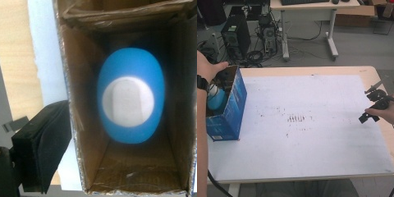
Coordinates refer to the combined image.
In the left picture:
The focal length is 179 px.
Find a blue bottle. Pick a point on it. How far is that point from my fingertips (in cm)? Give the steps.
Where the fingertips would meet: at (134, 110), depth ~ 11.4 cm
Blue bottle: at (130, 101), depth ~ 10.6 cm
Forward = object depth - fingertip depth = 10.6 - 11.4 = -0.8 cm
Right of the fingertips ~ -0.3 cm
Down from the fingertips ~ -0.6 cm
Total distance = sqrt(forward**2 + right**2 + down**2) = sqrt((-0.8)**2 + (-0.3)**2 + (-0.6)**2) = 1.0 cm
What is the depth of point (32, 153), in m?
0.064
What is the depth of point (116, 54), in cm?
13.6
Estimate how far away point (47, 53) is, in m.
0.308
